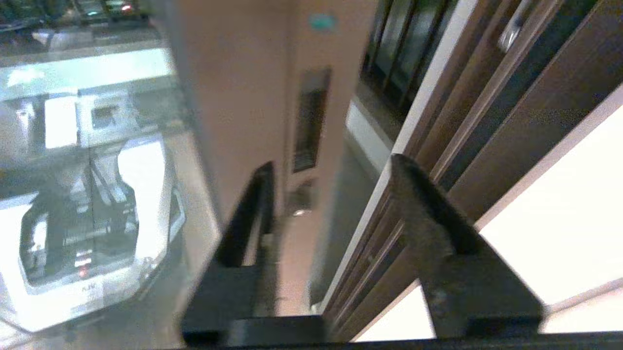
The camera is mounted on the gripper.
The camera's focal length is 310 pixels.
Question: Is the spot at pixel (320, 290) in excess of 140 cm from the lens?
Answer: no

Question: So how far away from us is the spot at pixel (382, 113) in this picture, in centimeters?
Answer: 108.8

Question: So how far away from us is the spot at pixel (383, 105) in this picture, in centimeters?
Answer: 110.9

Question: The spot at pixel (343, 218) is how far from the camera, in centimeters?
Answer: 113.4

